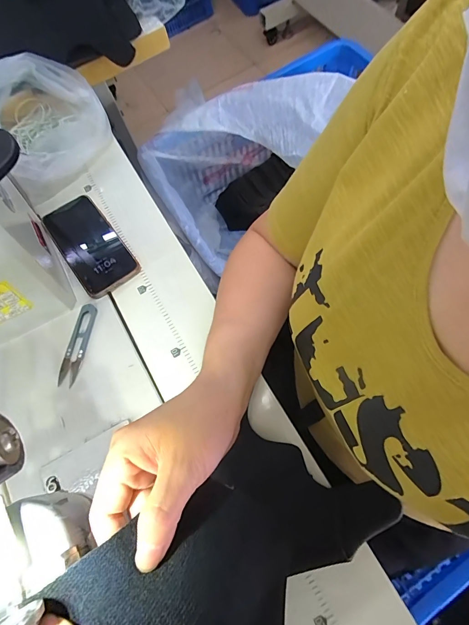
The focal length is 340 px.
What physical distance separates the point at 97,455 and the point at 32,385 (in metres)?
0.116

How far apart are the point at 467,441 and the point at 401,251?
0.365 feet

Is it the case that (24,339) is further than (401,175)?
Yes

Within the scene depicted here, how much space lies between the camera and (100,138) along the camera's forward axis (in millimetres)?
523

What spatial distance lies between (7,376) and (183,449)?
12.12 inches

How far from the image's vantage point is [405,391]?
0.213 m

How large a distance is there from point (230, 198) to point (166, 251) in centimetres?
52.0

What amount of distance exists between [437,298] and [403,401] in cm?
6.8

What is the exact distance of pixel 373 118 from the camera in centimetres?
21.7

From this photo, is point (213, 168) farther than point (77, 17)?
Yes

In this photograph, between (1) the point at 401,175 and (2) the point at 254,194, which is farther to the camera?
(2) the point at 254,194

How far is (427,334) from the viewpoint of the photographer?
0.204 metres

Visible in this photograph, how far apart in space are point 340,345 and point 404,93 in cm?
15.9

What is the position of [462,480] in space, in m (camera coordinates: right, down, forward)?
(0.124, 0.091, 0.185)

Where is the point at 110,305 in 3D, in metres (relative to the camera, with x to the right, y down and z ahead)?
(-0.161, -0.009, 0.441)

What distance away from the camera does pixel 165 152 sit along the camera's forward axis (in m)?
0.789

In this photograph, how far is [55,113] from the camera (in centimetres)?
53.3

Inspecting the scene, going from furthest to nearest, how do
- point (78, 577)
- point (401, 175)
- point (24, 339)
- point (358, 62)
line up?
1. point (358, 62)
2. point (24, 339)
3. point (401, 175)
4. point (78, 577)

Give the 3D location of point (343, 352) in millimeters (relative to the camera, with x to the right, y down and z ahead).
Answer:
(78, 29, 245)

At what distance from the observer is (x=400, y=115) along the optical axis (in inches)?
7.92

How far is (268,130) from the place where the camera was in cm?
75.6

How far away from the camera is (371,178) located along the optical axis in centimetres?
22.2

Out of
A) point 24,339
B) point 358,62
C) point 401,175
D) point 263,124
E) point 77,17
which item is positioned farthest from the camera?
point 358,62
